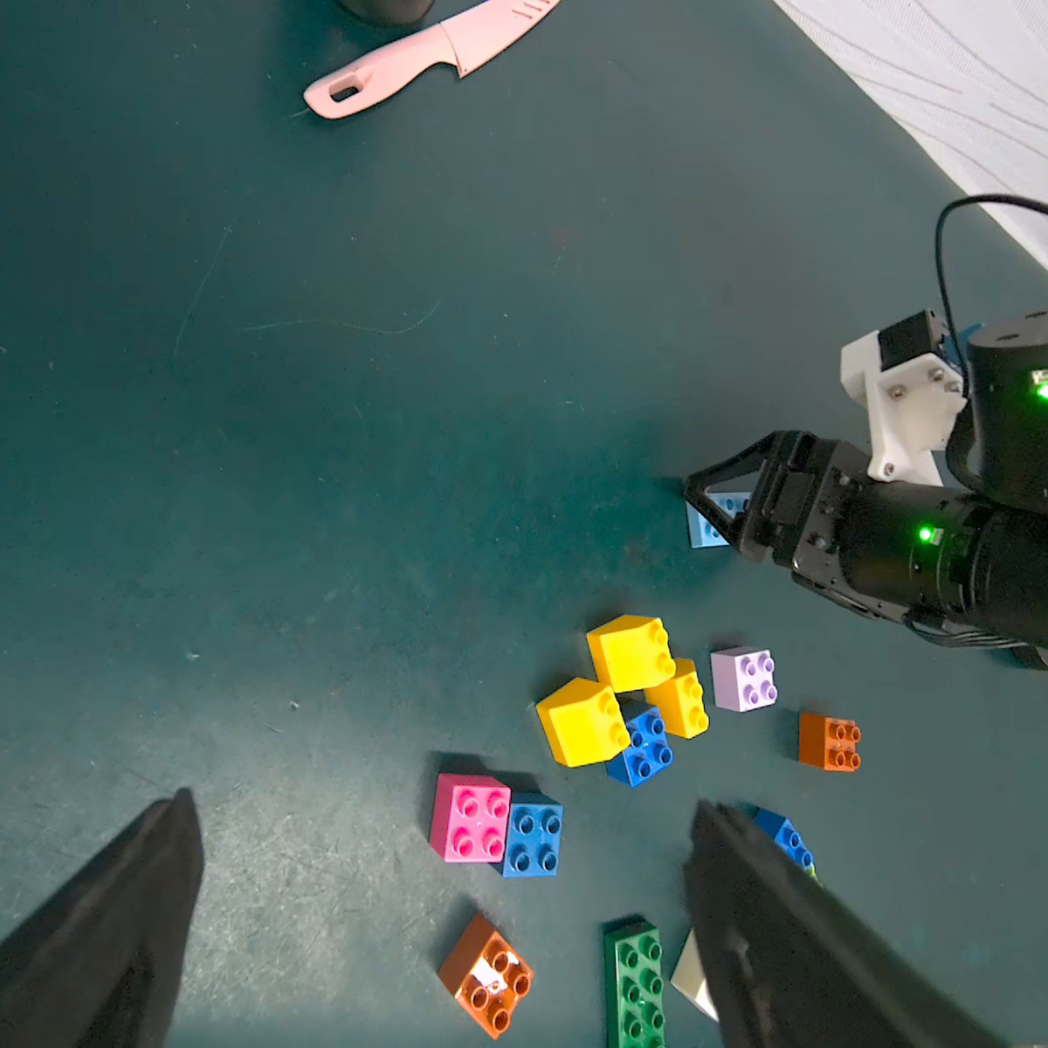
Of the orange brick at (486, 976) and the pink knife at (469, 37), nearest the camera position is the orange brick.
